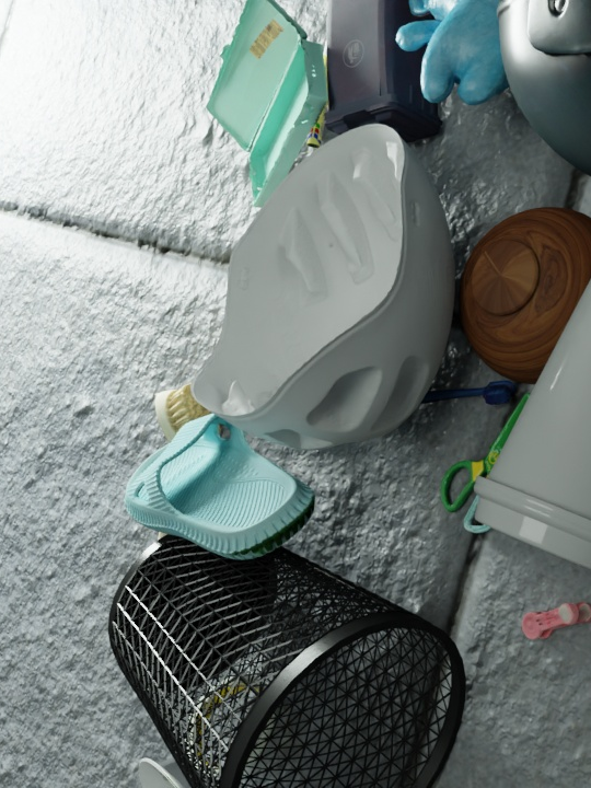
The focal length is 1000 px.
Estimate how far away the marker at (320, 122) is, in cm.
101.5
